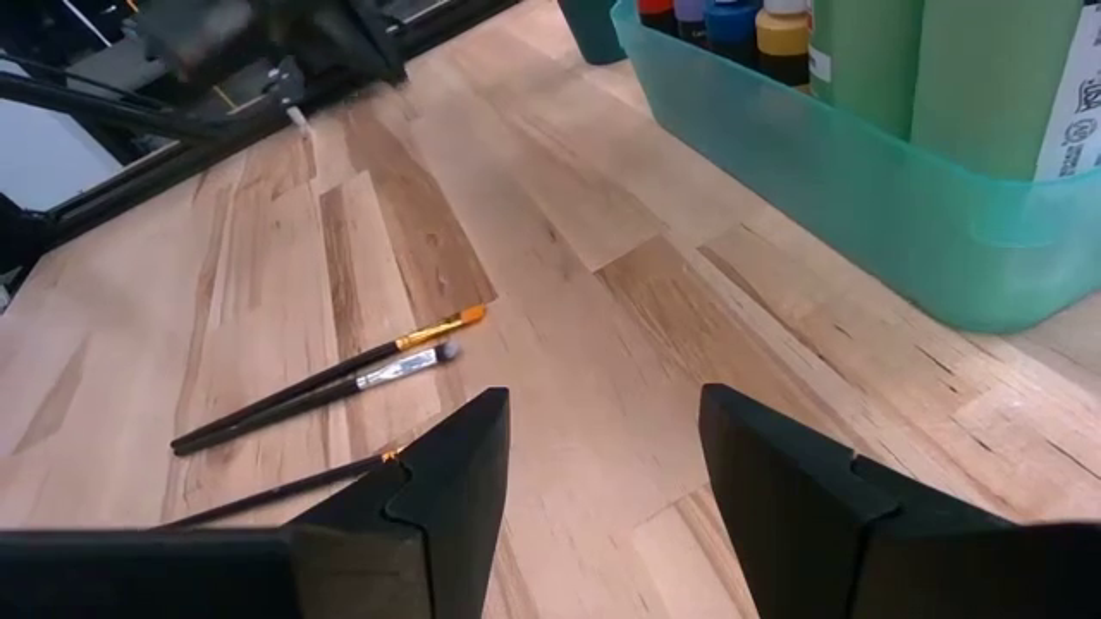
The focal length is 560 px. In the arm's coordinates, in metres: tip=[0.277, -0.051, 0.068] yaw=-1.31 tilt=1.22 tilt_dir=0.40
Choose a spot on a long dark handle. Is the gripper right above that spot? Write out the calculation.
Long dark handle: at (384, 351)
Where the gripper would land: (700, 568)
Error right in the picture ≈ -0.132 m
Error up in the picture ≈ 0.122 m
Picture right, in the arm's axes = (cos(yaw), sin(yaw)) = (cos(-1.31), sin(-1.31)) = (0.258, -0.966)
Picture up, in the arm's axes = (-sin(yaw), cos(yaw)) = (0.966, 0.258)
Move = error right × picture right + error up × picture up = -0.132 × (0.258, -0.966) + 0.122 × (0.966, 0.258) = (0.084, 0.159) m
Target = tip + move = (0.277, -0.051) + (0.084, 0.159) = (0.361, 0.108) m
Length of the move = √(0.084² + 0.159²) = 0.180 m
Lined up (within 0.02 m)? 0.180 ≥ 0.02, so no
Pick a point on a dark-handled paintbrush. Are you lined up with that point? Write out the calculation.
Dark-handled paintbrush: at (437, 355)
Where the gripper would land: (700, 568)
Error right in the picture ≈ -0.100 m
Error up in the picture ≈ 0.110 m
Picture right, in the arm's axes = (cos(yaw), sin(yaw)) = (cos(-1.31), sin(-1.31)) = (0.258, -0.966)
Picture up, in the arm's axes = (-sin(yaw), cos(yaw)) = (0.966, 0.258)
Move = error right × picture right + error up × picture up = -0.100 × (0.258, -0.966) + 0.110 × (0.966, 0.258) = (0.080, 0.125) m
Target = tip + move = (0.277, -0.051) + (0.080, 0.125) = (0.357, 0.074) m
Length of the move = √(0.080² + 0.125²) = 0.148 m
Lined up (within 0.02 m)? 0.148 ≥ 0.02, so no
